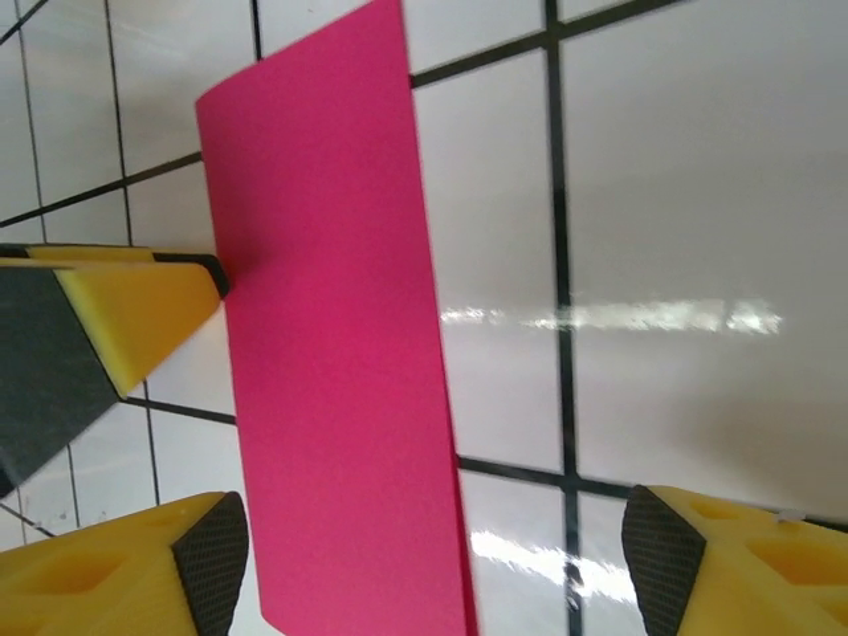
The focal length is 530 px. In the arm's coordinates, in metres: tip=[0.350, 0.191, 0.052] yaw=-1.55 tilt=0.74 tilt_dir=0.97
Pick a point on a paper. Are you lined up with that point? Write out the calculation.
Paper: at (331, 331)
Where the gripper would land if lowered straight down: (535, 457)
Error right in the image: about -0.066 m
Error up in the image: about 0.028 m
Image right, in the arm's axes = (cos(yaw), sin(yaw)) = (cos(-1.55), sin(-1.55)) = (0.021, -1.000)
Image up, in the arm's axes = (-sin(yaw), cos(yaw)) = (1.000, 0.021)
Move = error right * image right + error up * image up = -0.066 * (0.021, -1.000) + 0.028 * (1.000, 0.021) = (0.027, 0.067) m
Goal = tip + move = (0.350, 0.191) + (0.027, 0.067) = (0.377, 0.258) m
Length of the move = sqrt(0.027^2 + 0.067^2) = 0.072 m
Lined up (within 0.02 m)? 0.072 >= 0.02, so no
